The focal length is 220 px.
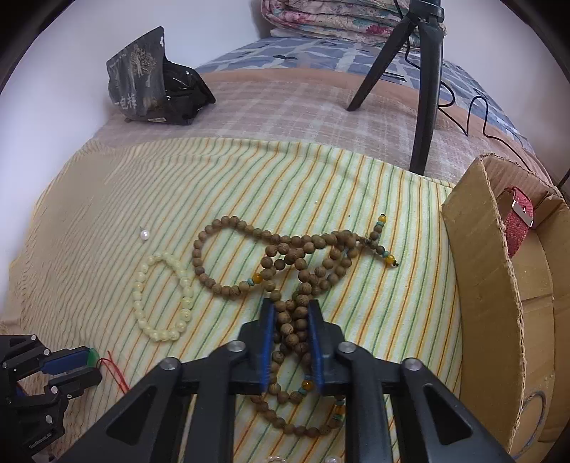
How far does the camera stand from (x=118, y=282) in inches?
5.42

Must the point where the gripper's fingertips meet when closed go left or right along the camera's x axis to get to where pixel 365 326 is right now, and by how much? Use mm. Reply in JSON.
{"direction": "right", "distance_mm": 44}

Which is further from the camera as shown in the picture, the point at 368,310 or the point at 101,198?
the point at 101,198

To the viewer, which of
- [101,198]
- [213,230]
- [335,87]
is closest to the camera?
[213,230]

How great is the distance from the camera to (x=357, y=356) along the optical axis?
0.070 metres

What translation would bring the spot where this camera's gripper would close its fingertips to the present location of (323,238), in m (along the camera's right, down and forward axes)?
(0.021, -0.042, 0.003)

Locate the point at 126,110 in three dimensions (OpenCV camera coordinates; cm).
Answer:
(-28.4, -24.4, 25.3)

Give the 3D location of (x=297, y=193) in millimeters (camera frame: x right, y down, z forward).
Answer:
(8, -40, 158)

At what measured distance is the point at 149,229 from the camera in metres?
0.158

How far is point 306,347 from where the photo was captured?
105mm

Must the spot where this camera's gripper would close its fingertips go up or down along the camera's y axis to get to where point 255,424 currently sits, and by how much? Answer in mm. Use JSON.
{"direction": "down", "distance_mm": 61}

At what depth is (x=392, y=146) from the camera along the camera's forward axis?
0.616 feet

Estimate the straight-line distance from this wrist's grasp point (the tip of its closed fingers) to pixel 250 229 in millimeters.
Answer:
58

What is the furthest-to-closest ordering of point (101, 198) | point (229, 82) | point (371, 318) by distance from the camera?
point (229, 82), point (101, 198), point (371, 318)

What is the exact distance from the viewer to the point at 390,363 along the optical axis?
0.069 metres

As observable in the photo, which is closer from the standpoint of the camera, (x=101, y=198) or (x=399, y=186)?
(x=399, y=186)

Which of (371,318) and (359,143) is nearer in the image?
(371,318)

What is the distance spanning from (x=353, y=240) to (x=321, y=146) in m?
0.094

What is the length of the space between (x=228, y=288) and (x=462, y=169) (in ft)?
0.836

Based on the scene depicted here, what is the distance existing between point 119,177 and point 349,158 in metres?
0.258

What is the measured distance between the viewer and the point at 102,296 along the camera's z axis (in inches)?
5.25

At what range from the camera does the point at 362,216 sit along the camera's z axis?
14.5 centimetres

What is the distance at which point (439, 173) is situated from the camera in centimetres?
16.9

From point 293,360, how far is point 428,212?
145mm

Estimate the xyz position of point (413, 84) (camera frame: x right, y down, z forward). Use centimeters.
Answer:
(27.5, -35.3, 31.4)

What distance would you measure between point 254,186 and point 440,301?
0.157 meters

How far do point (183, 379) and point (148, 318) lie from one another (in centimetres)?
8.7
